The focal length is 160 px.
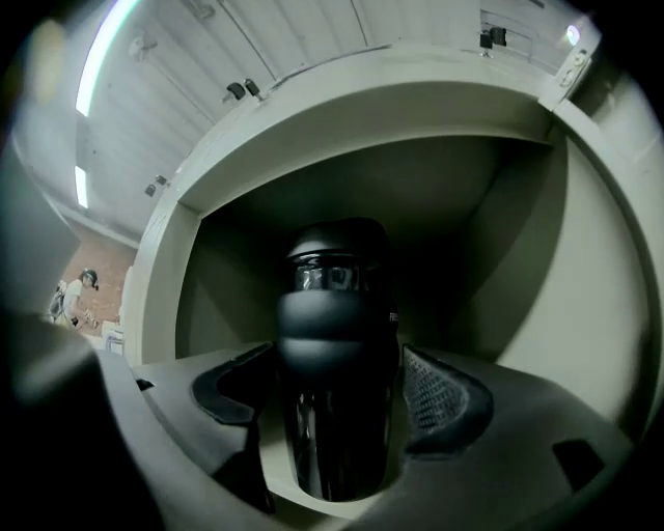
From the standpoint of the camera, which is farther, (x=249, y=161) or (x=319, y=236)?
(x=319, y=236)

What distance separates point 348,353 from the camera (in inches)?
3.47

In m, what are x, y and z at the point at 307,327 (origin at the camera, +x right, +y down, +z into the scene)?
(-0.017, 0.037, 0.095)

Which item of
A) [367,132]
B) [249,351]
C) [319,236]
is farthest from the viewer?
[319,236]

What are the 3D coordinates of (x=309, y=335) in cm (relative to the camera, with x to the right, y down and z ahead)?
(-1.6, 4.3, 9.5)

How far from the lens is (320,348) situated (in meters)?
0.09

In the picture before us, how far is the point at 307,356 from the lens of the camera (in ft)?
0.30

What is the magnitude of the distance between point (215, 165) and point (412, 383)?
0.617 ft

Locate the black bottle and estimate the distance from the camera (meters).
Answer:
[334,312], 0.094 meters

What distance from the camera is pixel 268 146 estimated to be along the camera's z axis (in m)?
0.06

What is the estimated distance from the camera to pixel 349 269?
106 mm

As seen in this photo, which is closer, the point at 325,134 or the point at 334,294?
the point at 325,134

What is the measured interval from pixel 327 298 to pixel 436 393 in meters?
0.09

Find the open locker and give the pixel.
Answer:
[581,291]

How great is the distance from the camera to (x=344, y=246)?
0.11 m

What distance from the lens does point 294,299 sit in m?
0.10

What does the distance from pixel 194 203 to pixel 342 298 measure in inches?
5.31

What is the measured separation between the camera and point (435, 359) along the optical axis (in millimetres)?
75
